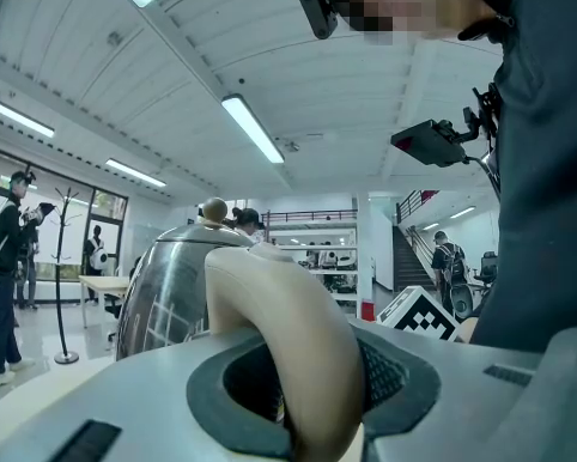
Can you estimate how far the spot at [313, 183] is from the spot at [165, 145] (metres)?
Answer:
Straight line: 2.943 m.
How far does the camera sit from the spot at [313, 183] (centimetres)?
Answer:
Roughly 391.5 cm from the viewpoint.
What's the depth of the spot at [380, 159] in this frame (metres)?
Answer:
Roughly 2.890 m.
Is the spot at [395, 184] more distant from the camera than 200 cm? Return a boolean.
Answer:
True
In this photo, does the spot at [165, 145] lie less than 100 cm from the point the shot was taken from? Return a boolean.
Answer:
False
